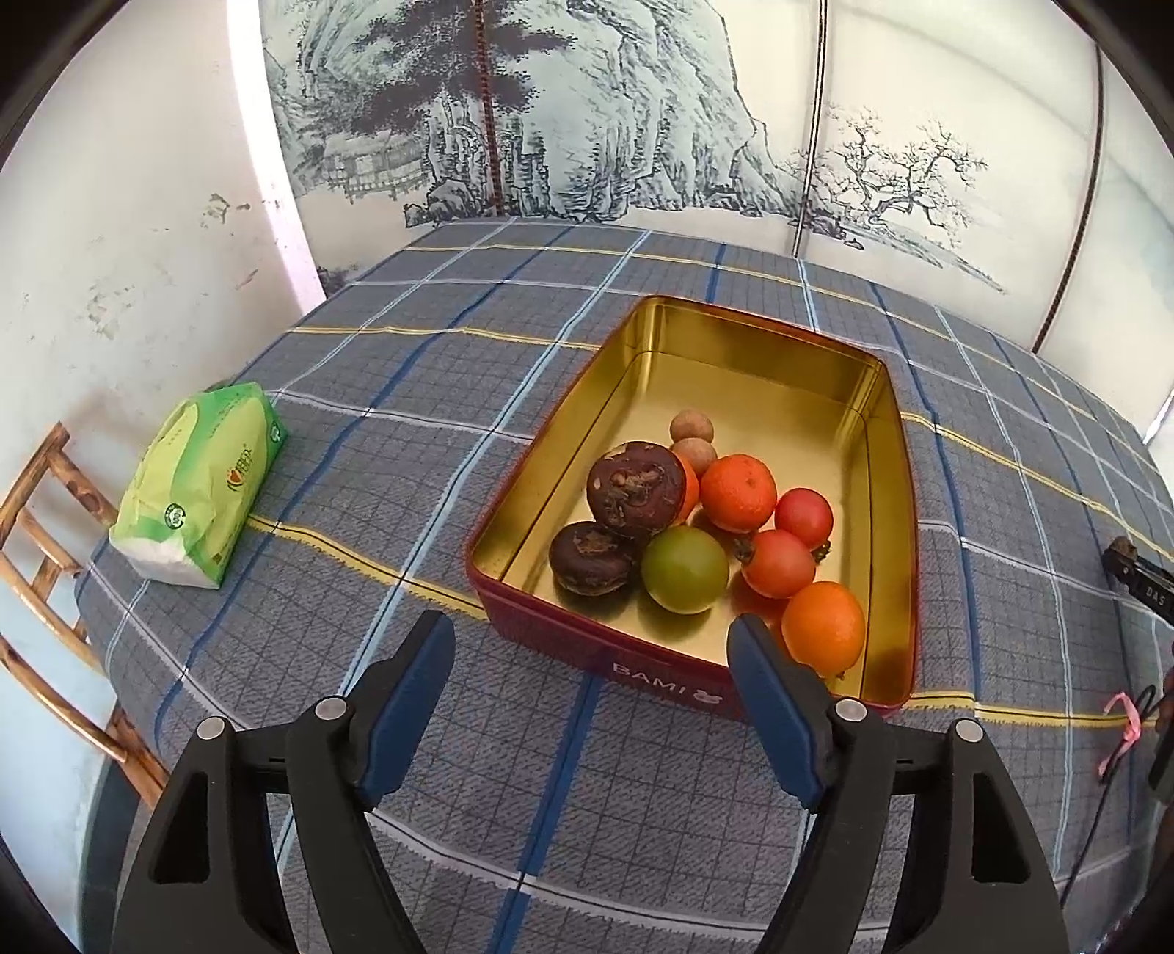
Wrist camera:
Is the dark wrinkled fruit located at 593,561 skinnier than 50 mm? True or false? true
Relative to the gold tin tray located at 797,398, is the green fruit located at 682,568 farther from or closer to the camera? closer
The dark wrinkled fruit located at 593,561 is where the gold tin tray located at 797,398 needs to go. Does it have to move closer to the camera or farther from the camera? closer
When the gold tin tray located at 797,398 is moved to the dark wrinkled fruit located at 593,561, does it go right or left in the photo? left
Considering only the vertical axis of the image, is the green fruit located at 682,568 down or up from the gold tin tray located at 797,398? down
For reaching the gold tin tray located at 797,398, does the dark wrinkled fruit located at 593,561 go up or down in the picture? up
